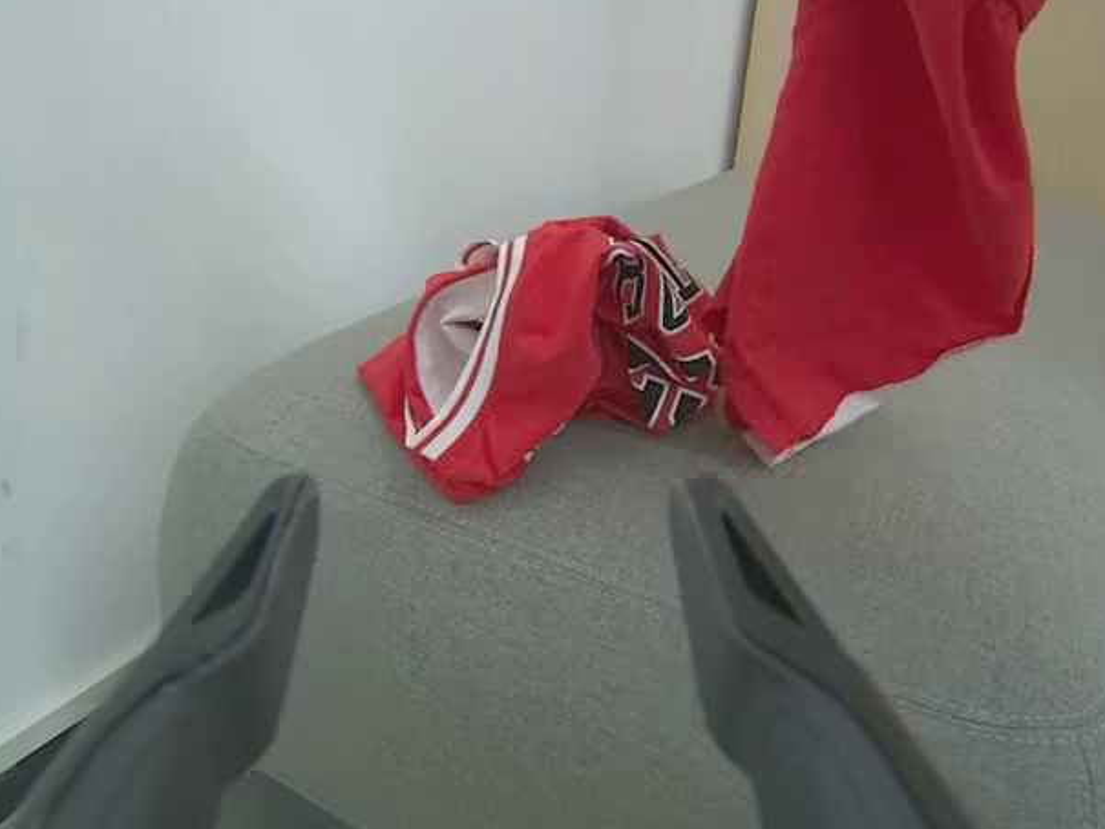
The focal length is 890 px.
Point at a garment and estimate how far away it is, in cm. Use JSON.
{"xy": [552, 336], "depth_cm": 42.2}
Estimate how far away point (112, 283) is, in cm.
63.3
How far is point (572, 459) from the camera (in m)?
0.474
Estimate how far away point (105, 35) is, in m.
0.573
